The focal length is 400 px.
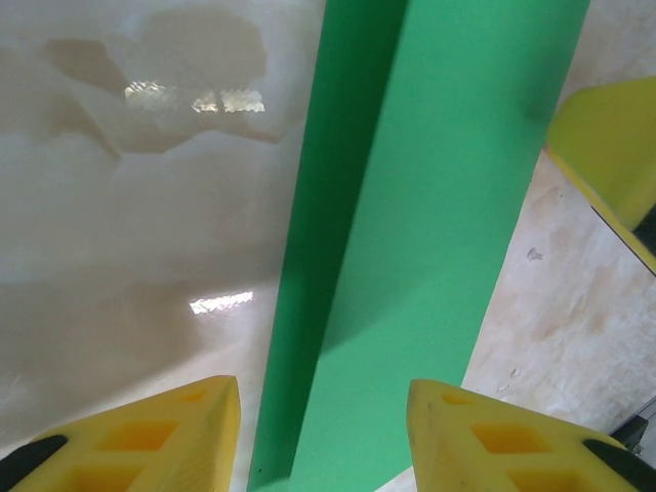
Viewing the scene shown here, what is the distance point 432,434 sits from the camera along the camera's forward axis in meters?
0.08

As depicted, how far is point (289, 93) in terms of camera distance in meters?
0.09

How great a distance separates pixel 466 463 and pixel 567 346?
0.724ft

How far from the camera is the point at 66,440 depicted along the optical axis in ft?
0.21

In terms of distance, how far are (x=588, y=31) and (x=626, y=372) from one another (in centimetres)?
30.5

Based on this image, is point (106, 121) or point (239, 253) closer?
point (106, 121)

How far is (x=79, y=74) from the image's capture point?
0.07 meters

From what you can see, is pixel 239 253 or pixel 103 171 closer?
pixel 103 171

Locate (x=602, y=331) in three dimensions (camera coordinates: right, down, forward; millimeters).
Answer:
(185, 54, 262)

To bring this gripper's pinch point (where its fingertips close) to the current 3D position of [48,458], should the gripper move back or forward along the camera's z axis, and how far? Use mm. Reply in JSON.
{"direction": "back", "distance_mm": 35}

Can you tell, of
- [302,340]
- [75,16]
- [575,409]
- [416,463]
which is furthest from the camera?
[575,409]

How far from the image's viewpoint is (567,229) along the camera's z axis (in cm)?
18.7

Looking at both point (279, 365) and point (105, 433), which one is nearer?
point (105, 433)

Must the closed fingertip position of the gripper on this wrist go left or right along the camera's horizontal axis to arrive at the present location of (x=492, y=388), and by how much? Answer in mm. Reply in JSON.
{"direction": "right", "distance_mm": 86}

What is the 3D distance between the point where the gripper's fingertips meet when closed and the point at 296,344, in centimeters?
2.0

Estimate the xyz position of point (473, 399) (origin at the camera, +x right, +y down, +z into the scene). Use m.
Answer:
(0.030, 0.029, 0.079)

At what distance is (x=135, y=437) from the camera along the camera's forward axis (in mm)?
72

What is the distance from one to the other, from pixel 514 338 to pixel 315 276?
5.46 inches

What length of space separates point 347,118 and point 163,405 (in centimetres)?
7.2

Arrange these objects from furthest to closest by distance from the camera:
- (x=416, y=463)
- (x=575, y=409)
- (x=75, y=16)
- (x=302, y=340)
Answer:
(x=575, y=409) → (x=302, y=340) → (x=416, y=463) → (x=75, y=16)

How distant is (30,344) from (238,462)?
2.86 inches

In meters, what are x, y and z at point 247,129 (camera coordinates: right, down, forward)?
(-0.016, -0.026, 0.089)

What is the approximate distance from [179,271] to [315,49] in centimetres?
5.9

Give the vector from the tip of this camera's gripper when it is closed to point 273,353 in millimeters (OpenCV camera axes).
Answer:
(-15, -5, 22)

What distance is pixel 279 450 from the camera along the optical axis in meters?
0.12

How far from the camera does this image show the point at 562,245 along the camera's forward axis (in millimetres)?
189

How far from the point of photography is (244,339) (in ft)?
0.36
